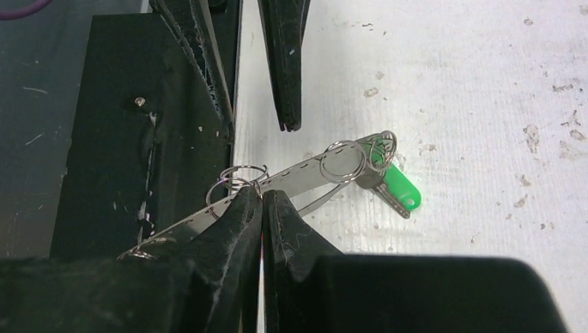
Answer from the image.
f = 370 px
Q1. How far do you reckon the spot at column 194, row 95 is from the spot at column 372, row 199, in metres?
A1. ~0.164 m

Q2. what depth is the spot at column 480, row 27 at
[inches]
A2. ~12.3 in

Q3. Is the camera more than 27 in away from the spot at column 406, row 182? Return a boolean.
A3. false

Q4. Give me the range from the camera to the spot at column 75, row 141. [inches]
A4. ~11.6 in

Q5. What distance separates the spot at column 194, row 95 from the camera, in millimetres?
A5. ~304 mm

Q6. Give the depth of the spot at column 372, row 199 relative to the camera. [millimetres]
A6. ~280 mm

